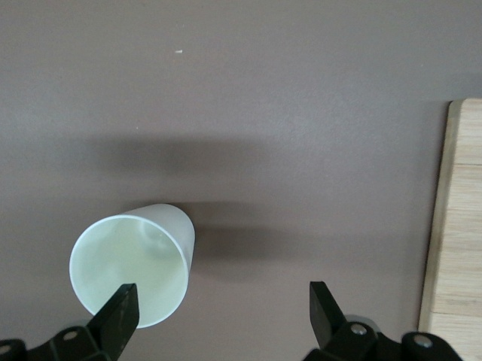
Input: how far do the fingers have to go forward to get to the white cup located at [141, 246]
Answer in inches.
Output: 3.6
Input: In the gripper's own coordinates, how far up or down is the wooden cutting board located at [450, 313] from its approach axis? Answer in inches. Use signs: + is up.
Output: -2.5
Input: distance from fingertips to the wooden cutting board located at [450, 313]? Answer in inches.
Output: 8.5
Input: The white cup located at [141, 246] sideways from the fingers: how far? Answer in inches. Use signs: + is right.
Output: -3.1
